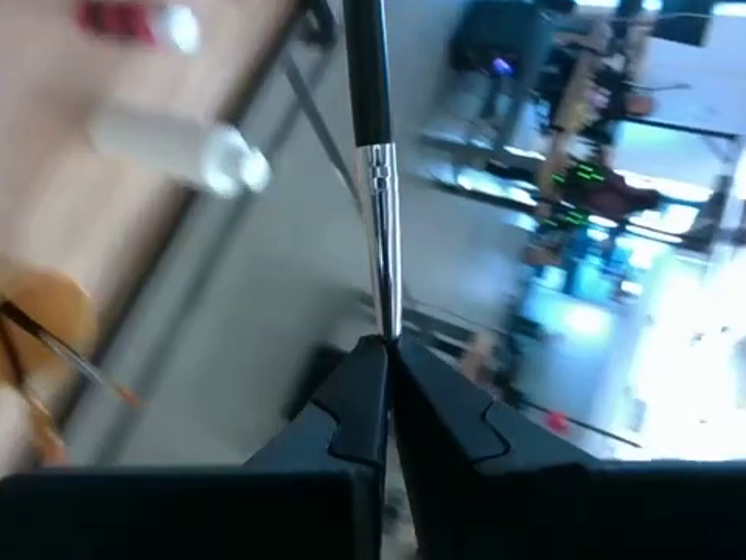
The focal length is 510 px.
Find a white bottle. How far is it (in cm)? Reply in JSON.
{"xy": [174, 153], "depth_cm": 38.4}
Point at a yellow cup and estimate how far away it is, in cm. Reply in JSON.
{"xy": [3, 319], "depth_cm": 33.6}
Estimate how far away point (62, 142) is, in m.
0.409
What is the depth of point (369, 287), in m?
3.278
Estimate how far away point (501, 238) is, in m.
4.274
